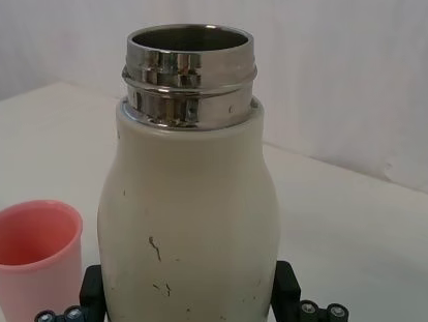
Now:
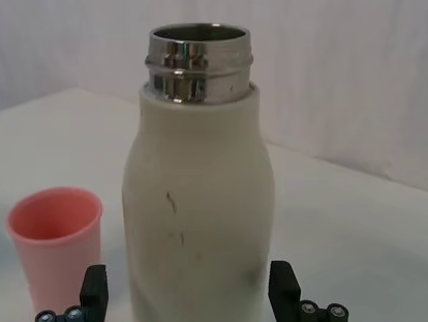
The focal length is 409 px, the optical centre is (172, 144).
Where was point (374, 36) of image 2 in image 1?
[376, 31]
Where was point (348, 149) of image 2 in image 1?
[347, 150]
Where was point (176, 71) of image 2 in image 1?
[160, 89]
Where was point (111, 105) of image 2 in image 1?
[97, 100]
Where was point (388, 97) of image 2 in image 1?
[389, 96]
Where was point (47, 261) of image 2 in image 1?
[19, 287]
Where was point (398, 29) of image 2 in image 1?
[402, 23]
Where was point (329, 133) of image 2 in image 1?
[326, 132]
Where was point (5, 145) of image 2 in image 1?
out of view
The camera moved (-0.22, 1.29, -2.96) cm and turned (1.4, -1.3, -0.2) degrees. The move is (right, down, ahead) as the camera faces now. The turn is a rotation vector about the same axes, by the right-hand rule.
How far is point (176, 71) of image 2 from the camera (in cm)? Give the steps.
Match in image 1: (160, 89)
Lens distortion: small
With the camera's turn undone = (160, 89) rotated by (-1.4, 1.3, 0.2) degrees = (169, 99)
Parallax in y = 99 - 71 = 28 px
Pixels from centre = 99 - 144 = -45 px
Depth = (focal length · move down - pixels from centre · move ahead) / parallax = (409 · 1.29 - (-45) · (-2.96)) / 28 = (527.61 - 133.2) / 28 = 394.41 / 28 = 14.1 cm
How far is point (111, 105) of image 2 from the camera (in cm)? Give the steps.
Match in image 1: (97, 100)
Lens distortion: small
With the camera's turn undone = (97, 100) rotated by (-1.4, 1.3, 0.2) degrees = (107, 110)
Parallax in y = 110 - 105 = 5 px, too small to triangulate
Estimated depth ≈ 74.3 cm
